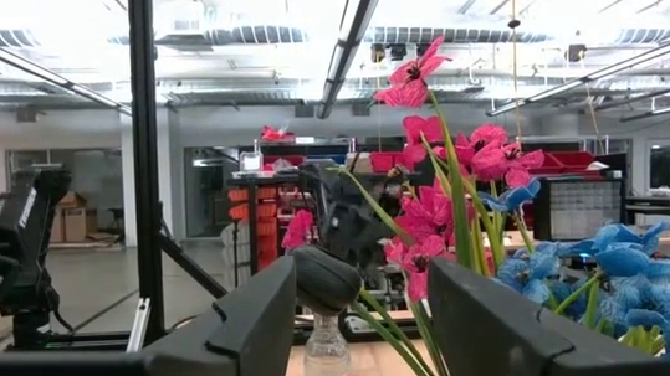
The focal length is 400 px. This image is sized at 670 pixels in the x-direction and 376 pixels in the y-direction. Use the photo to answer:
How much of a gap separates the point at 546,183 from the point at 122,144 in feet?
16.265

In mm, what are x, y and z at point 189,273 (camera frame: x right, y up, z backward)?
(-284, -167, -770)

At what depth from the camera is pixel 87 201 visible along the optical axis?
5.152 meters

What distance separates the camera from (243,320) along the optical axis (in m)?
0.068

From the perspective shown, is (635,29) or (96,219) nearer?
(635,29)

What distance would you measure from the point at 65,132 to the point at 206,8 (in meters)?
2.998

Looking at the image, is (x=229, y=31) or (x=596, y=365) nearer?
(x=596, y=365)

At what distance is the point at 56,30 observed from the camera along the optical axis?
3.614 meters

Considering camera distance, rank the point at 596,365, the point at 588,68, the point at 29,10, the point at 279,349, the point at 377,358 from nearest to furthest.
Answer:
1. the point at 596,365
2. the point at 279,349
3. the point at 377,358
4. the point at 29,10
5. the point at 588,68

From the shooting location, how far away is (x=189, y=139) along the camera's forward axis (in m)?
5.209

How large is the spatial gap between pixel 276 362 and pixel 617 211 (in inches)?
114.05

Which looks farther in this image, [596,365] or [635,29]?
[635,29]

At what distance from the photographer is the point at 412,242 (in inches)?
8.89

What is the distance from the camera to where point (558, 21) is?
157.86 inches

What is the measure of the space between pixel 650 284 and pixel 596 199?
8.854 feet

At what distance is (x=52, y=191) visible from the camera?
0.823m

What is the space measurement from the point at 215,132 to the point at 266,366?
546.7 cm

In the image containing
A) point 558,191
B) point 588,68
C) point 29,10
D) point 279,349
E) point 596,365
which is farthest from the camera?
point 588,68

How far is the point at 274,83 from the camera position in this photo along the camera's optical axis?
16.183ft

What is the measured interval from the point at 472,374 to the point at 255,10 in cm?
397.8

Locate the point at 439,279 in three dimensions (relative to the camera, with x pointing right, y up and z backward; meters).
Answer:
(0.025, -0.022, -0.096)

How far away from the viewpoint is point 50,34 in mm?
3614

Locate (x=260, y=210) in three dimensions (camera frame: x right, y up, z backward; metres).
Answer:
(-0.482, -0.145, -2.581)
